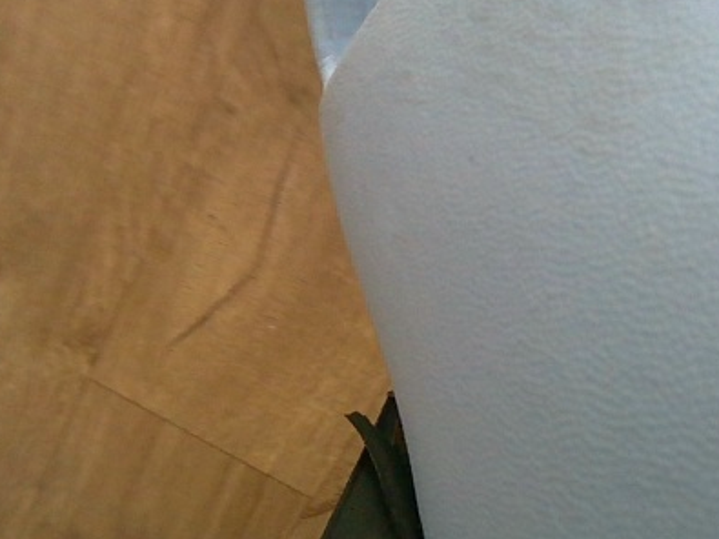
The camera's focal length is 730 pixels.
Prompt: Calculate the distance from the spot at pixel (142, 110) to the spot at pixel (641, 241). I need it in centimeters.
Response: 24.0 cm

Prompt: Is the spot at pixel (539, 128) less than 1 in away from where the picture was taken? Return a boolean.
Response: false

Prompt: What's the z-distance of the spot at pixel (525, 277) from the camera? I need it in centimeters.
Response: 6.3 cm

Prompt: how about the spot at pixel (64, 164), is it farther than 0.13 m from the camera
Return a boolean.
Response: true

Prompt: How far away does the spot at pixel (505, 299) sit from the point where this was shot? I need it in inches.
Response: 2.5 in

